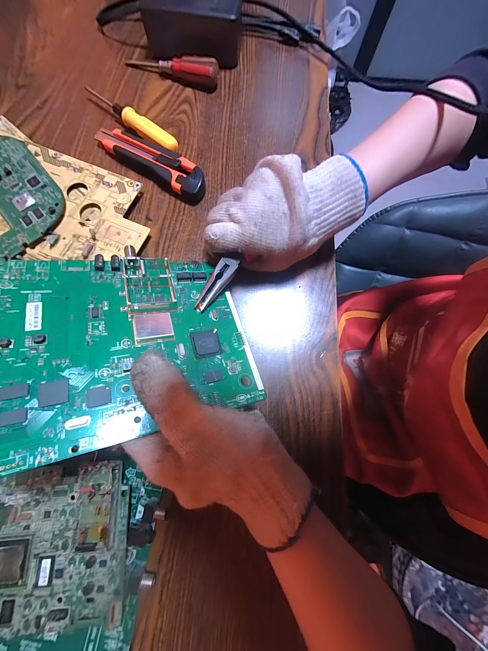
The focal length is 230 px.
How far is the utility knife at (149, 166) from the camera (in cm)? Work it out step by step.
Edges: (98, 130), (205, 194)
Physical size parallel to the image plane ≈ 15.1 cm
Apparent size = √((205 − 98)² + (194 − 130)²) = 125 px
Distance from the camera = focal length × physical size / apparent size = 230 × 15.1 / 125 = 27.8 cm
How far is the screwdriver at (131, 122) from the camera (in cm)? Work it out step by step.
Edges: (84, 86), (178, 150)
Physical size parallel to the image plane ≈ 14.5 cm
Apparent size = √((178 − 84)² + (150 − 86)²) = 114 px
Distance from the camera = focal length × physical size / apparent size = 230 × 14.5 / 114 = 29.3 cm
